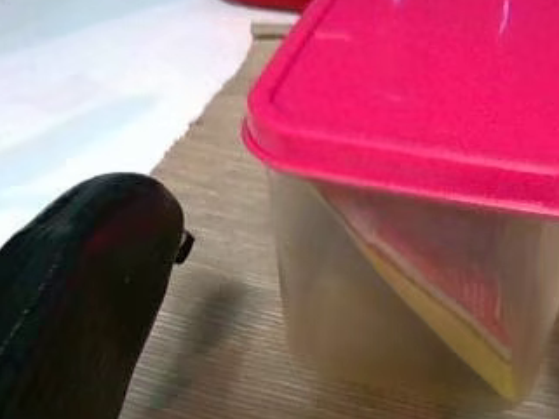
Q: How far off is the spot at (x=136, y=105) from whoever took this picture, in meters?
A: around 0.248 m
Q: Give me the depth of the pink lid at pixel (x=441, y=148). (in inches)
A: around 4.1 in
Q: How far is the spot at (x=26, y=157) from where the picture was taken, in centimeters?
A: around 22.8 cm
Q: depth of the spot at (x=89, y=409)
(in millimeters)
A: around 78 mm
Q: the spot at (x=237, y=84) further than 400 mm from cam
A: no
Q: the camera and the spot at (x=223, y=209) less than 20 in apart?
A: yes
